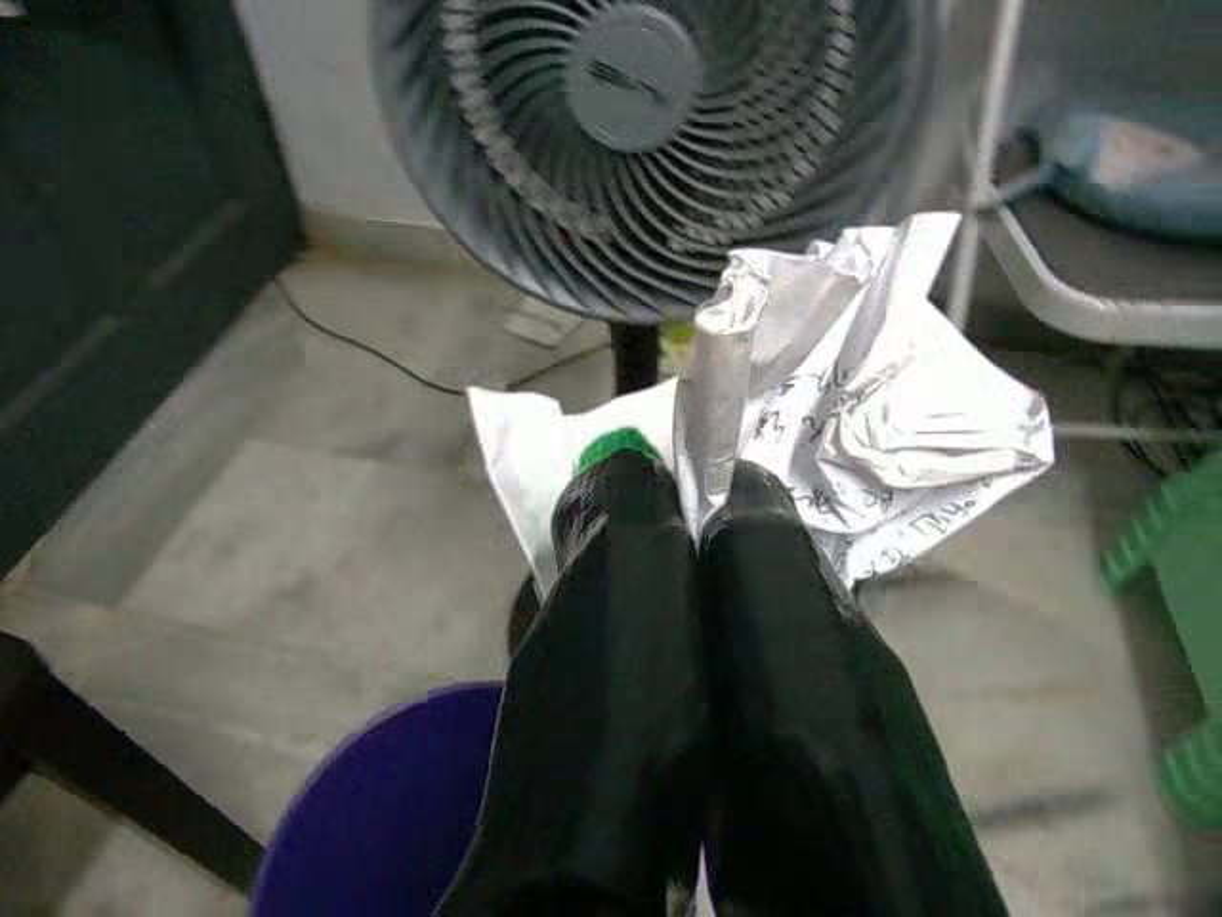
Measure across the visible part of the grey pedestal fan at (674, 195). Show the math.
True span: about 23.7 cm
Edge pixels: (424, 195), (879, 195)
Span in pixels = 879 - 424 = 455 px
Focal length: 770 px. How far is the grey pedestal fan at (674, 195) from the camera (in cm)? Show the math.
Depth = focal length * true span / span in pixels = 770 * 23.7 / 455 = 40.1 cm
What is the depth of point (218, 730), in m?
0.828
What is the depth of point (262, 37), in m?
1.157
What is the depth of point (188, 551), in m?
0.970
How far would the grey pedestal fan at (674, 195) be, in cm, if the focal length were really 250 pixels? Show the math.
Depth = focal length * true span / span in pixels = 250 * 23.7 / 455 = 13.0 cm
